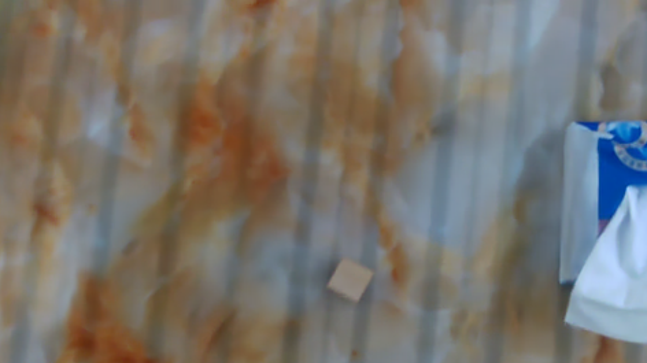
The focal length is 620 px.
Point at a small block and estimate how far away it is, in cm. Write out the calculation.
Pixel: (348, 282)
Edges: (335, 272), (364, 287)
Apparent span = √((364 - 335)² + (287 - 272)²) = 33 px
Physical span ≈ 1.9 cm
Depth = focal length · physical span / apparent span = 620 · 1.9 / 33 = 35.7 cm
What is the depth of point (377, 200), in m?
0.375
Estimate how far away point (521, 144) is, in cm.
37.6
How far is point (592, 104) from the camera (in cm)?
37.7
